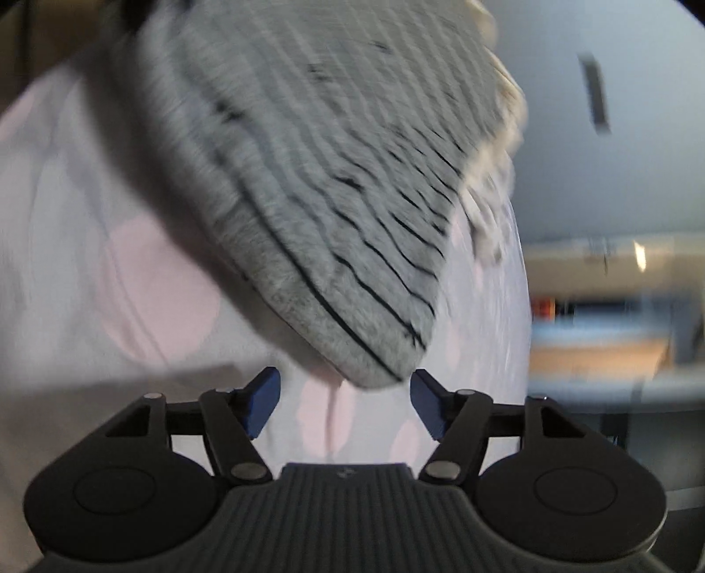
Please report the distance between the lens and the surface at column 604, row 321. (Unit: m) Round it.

The depth is 2.77 m.

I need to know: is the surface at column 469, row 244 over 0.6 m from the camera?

No

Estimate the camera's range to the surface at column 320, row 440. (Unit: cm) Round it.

About 19 cm from the camera.

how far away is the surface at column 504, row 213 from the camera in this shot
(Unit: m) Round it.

Looks like 0.57 m.

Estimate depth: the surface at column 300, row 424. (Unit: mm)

It's about 181 mm away.

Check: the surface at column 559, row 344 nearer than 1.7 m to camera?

No

